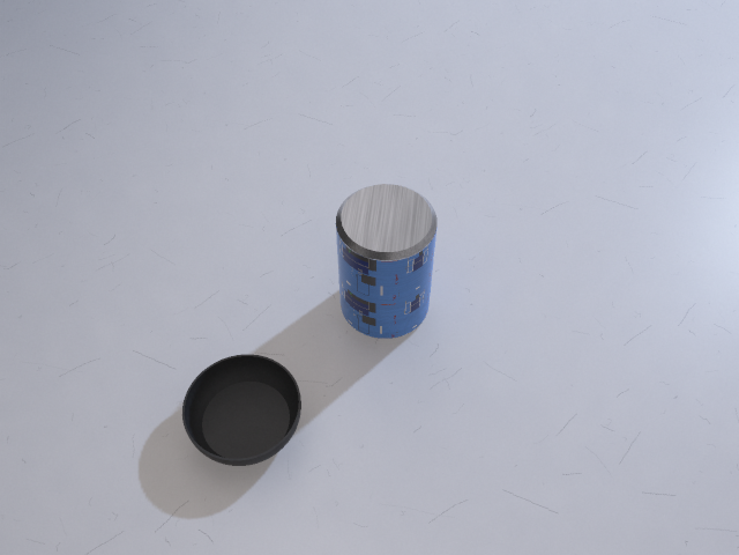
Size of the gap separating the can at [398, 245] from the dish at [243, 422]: 7.1 cm
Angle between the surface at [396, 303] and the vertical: 0 deg
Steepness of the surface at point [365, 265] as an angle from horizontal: 90 deg
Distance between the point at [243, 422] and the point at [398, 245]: 17.8 cm
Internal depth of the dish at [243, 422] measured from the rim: 2.3 cm
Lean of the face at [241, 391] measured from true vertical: 90 deg
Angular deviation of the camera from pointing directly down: 37 deg
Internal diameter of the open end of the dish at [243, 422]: 8.3 cm
